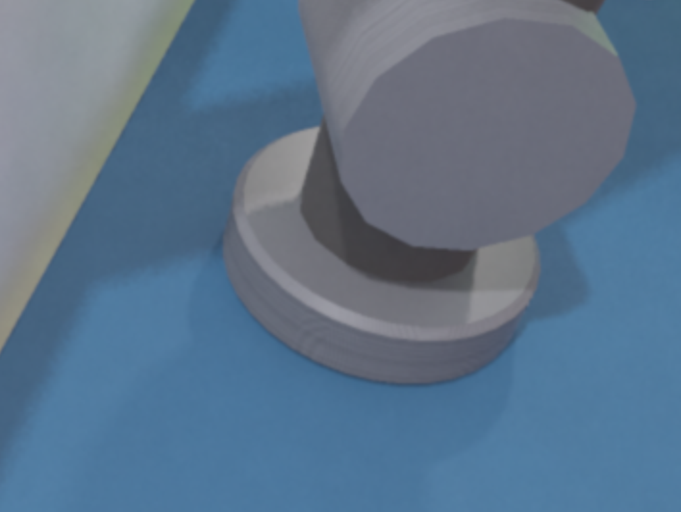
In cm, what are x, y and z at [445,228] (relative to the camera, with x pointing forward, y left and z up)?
(47.2, -4.0, 1.1)

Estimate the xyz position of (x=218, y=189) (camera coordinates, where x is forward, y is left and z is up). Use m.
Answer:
(0.584, 0.060, 0.033)

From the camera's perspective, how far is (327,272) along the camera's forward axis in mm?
508

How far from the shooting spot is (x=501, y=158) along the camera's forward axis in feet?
1.48

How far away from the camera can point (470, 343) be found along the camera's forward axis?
0.51 meters

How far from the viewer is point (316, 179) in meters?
0.51

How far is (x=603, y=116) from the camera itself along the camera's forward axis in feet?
1.46

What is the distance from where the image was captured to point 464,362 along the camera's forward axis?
1.706ft

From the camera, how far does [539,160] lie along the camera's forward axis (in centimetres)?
45.5

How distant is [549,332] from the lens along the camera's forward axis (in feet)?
1.86

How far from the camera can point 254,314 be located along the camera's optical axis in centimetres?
52.1
